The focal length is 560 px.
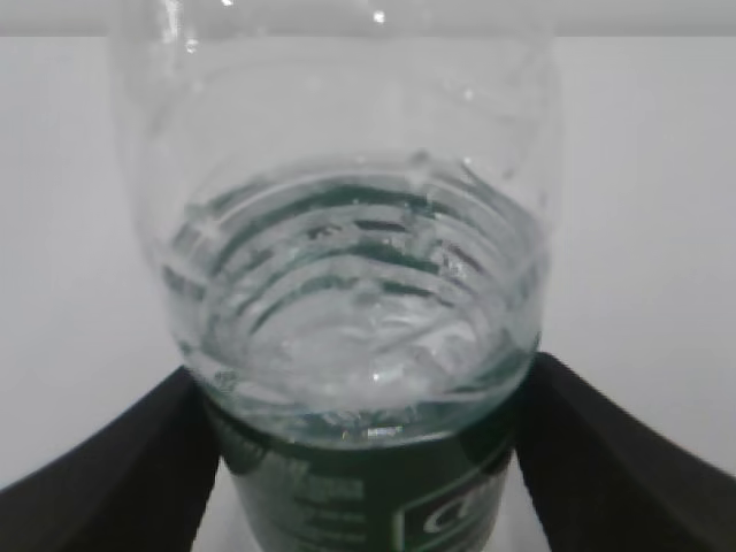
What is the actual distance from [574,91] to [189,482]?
0.978 feet

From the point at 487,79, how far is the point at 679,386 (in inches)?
8.92

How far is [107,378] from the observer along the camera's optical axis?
186 mm

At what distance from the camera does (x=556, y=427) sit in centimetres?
9.7

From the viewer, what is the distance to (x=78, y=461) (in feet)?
0.253

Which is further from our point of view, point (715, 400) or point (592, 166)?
point (592, 166)

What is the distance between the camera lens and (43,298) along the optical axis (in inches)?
8.52

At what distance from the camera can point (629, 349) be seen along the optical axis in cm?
18.5

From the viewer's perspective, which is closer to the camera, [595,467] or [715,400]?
[595,467]

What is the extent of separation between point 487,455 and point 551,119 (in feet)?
0.812

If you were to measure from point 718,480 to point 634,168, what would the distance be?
0.704 ft

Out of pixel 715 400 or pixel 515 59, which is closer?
pixel 715 400

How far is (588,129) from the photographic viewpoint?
0.950ft

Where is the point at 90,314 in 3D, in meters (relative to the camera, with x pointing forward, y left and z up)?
(0.209, 0.103, -0.022)

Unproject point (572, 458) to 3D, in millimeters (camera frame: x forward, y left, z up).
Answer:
(92, -32, -33)

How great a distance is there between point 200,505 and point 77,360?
4.47 inches

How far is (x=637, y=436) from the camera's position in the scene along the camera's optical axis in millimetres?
83

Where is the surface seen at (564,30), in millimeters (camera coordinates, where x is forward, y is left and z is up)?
(397, -135, 157)

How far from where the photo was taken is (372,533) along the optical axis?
91mm

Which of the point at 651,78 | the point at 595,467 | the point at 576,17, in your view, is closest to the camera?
the point at 595,467

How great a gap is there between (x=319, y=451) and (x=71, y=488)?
3.1 centimetres

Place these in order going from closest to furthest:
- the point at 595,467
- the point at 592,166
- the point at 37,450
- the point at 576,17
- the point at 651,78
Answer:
the point at 595,467
the point at 37,450
the point at 592,166
the point at 651,78
the point at 576,17

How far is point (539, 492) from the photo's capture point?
104 mm
